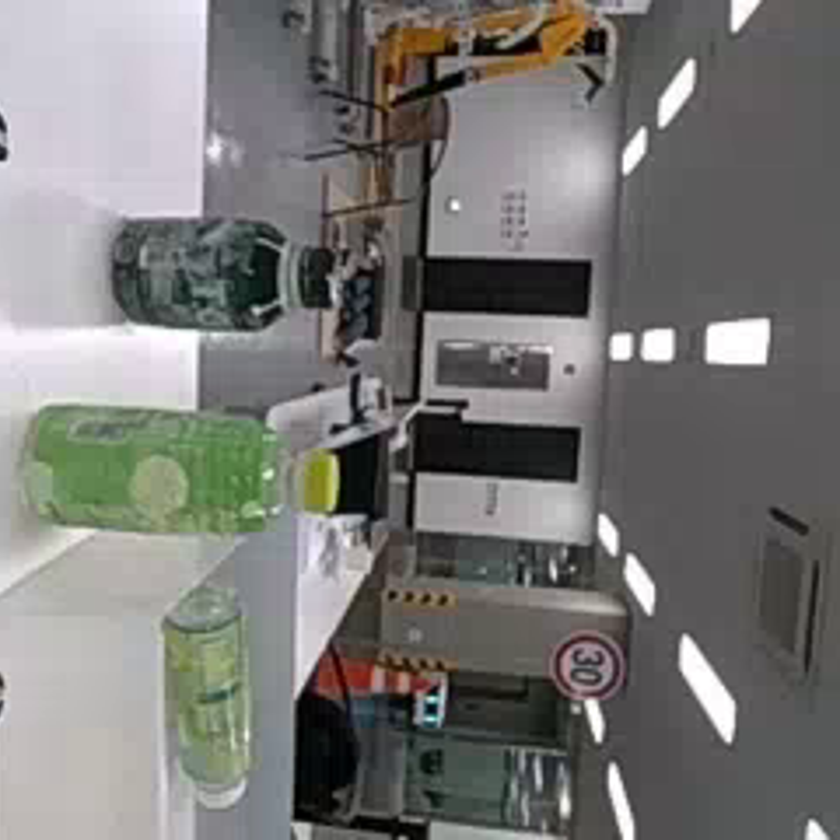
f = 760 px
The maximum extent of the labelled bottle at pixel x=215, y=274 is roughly 127mm.
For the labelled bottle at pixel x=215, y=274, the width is 63mm.
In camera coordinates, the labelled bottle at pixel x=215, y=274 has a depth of 430mm.
